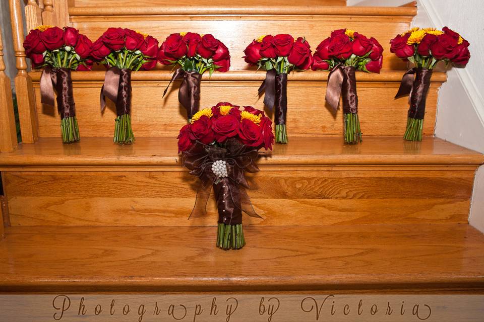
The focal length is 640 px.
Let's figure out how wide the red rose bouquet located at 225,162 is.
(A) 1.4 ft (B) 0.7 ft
B
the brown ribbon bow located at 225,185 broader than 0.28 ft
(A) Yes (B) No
A
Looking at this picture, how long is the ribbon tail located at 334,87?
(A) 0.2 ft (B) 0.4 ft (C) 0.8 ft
B
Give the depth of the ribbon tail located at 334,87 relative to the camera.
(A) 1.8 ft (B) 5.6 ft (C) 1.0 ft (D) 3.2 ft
B
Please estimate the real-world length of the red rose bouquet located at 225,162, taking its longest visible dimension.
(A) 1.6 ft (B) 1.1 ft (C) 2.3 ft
B
